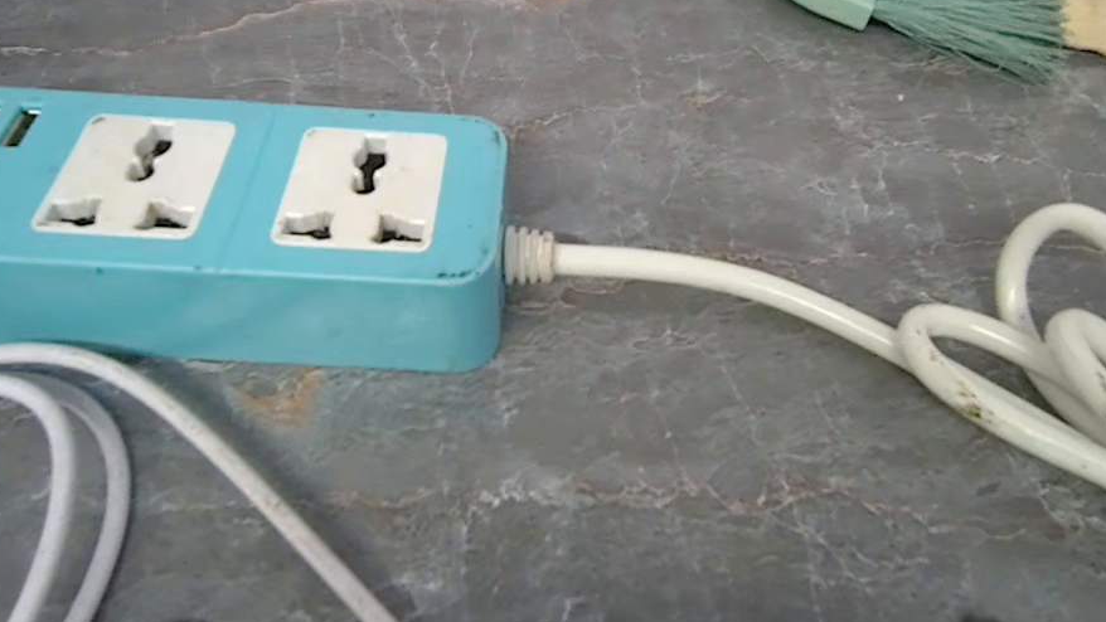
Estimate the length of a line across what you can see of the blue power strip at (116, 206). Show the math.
Physical size ≈ 5.7 cm
Opposite edges: (108, 349), (123, 96)
Size in the image = √((123 - 108)² + (349 - 96)²) = 253 px
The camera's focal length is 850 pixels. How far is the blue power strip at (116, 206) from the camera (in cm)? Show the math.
Distance = focal length × physical size / size in the image = 850 × 5.7 / 253 = 19.2 cm
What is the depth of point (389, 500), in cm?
17.6
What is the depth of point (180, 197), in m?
0.185
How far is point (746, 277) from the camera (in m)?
0.207
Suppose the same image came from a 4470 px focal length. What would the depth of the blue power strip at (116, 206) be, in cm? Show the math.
Distance = focal length × physical size / size in the image = 4470 × 5.7 / 253 = 100.7 cm
